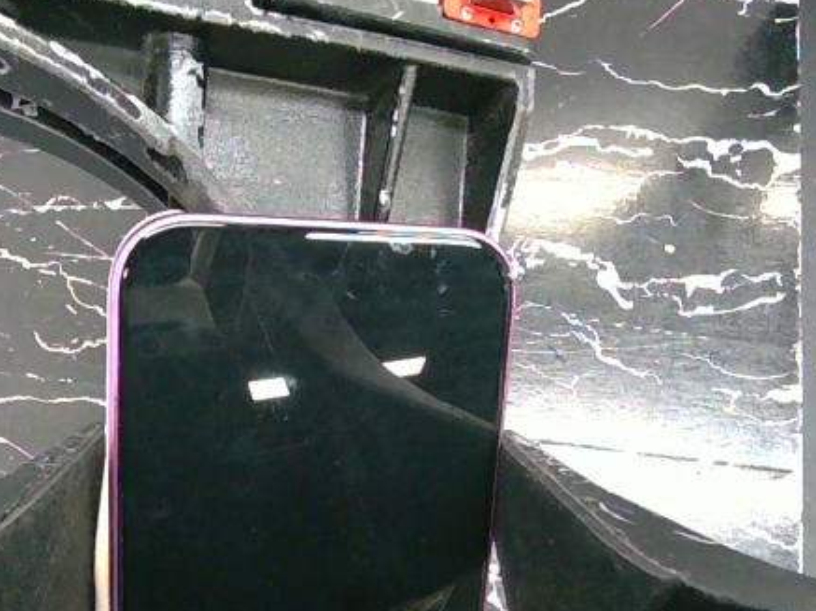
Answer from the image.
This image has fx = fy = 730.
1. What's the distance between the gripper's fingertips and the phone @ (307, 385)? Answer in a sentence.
Right now, the phone @ (307, 385) is 1.2 in from the gripper tips.
